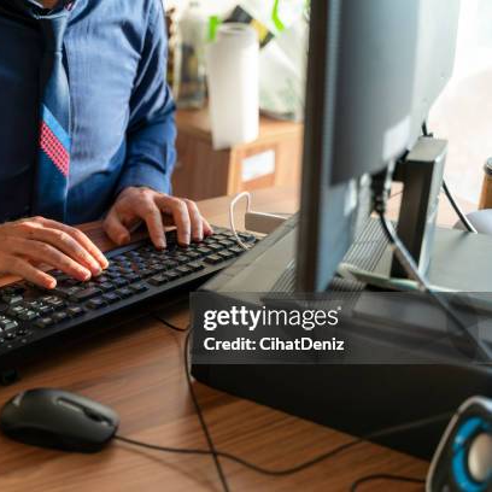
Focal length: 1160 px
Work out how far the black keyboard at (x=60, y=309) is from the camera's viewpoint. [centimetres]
Roughly 113.5 cm from the viewpoint.

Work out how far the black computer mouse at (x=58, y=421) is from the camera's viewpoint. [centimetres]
Roughly 97.9 cm from the viewpoint.

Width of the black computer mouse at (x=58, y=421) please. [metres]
Approximately 0.049 m.

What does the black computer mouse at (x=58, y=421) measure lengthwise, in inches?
That's around 3.9 in.

